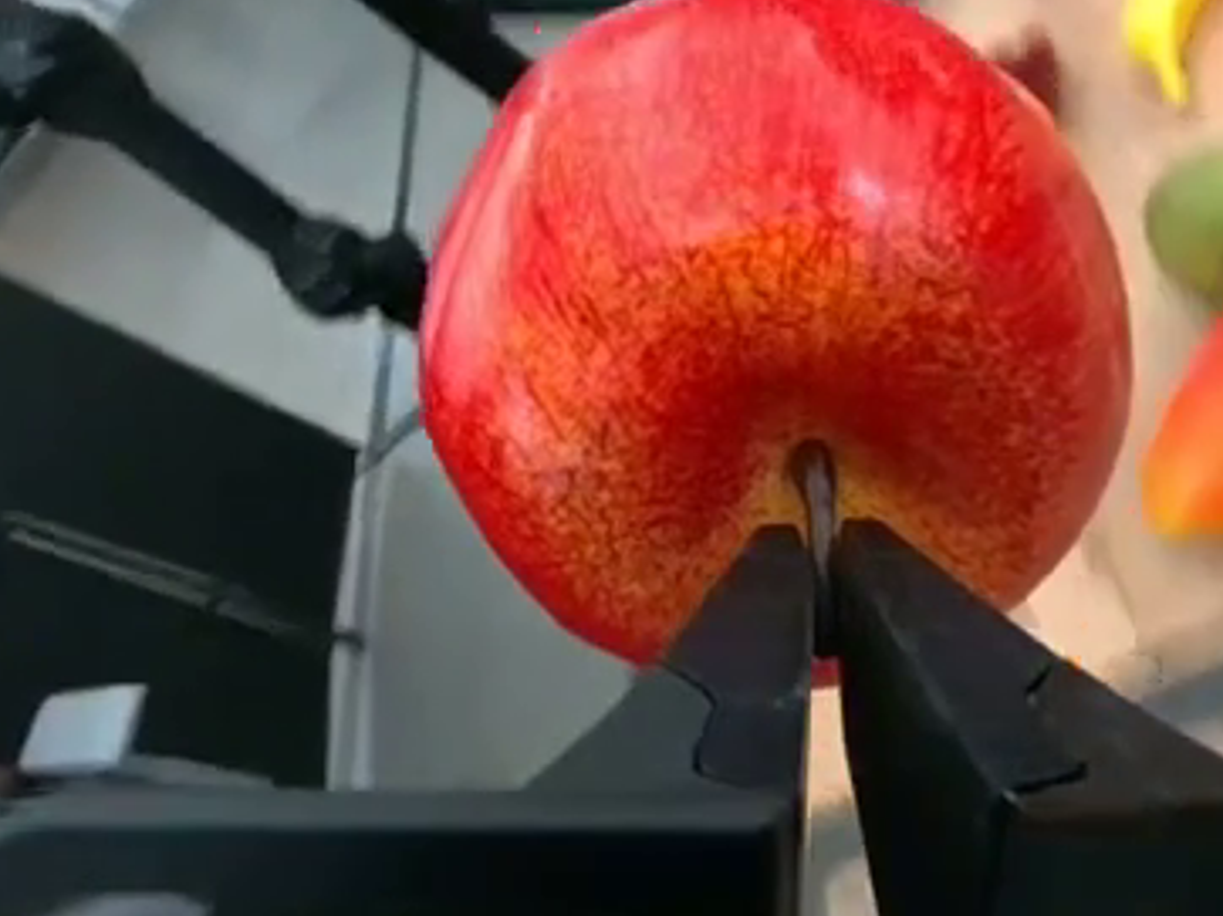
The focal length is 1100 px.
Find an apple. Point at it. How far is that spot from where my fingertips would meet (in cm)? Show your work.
Where the fingertips would meet: pixel (812, 565), depth ≈ 10.9 cm
Apple: pixel (771, 302), depth ≈ 11.0 cm
Ahead = object depth - fingertip depth = 11.0 - 10.9 = 0.1 cm
Right of the fingertips ≈ -0.4 cm
Down from the fingertips ≈ -2.6 cm
Distance = √(ahead² + right² + down²) = √(0.1² + (-0.4)² + (-2.6)²) = 2.6 cm
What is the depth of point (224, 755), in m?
2.157
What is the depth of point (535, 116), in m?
0.118
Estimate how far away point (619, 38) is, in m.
0.119
